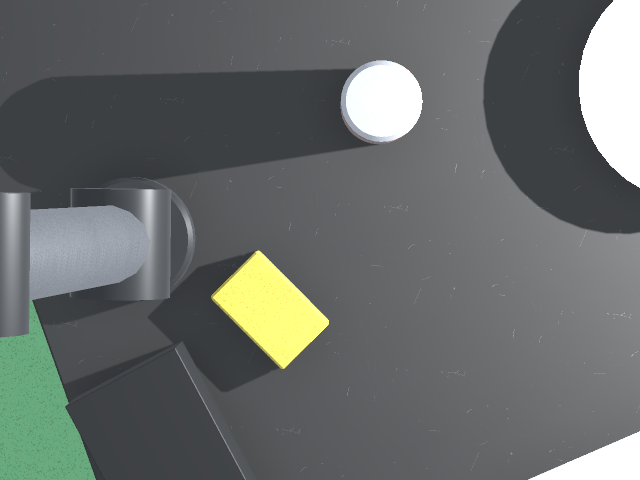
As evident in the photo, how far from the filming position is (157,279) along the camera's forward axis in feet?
5.18

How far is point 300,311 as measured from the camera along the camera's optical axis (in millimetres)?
1684

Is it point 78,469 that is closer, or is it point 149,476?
point 149,476

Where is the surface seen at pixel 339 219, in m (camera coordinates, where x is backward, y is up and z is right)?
(-1.709, 0.018, 0.017)

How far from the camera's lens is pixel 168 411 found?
1.64m

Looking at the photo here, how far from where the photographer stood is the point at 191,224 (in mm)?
1683

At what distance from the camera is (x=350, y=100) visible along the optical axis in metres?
1.58

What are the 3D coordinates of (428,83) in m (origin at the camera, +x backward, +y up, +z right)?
(-1.704, 0.136, 0.094)

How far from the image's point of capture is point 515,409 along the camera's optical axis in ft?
5.62

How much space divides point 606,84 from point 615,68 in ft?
0.06

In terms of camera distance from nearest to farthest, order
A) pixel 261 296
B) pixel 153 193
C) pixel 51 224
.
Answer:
pixel 51 224, pixel 153 193, pixel 261 296

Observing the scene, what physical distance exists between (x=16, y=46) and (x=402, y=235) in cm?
37.4

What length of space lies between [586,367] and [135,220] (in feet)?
1.41

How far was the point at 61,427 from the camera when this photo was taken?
7.915ft

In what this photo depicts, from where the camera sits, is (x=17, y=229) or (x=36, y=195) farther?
(x=36, y=195)

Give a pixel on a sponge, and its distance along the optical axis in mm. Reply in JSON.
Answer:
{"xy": [270, 309], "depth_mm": 1684}

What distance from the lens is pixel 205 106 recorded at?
67.19 inches

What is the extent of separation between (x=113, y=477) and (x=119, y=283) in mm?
185
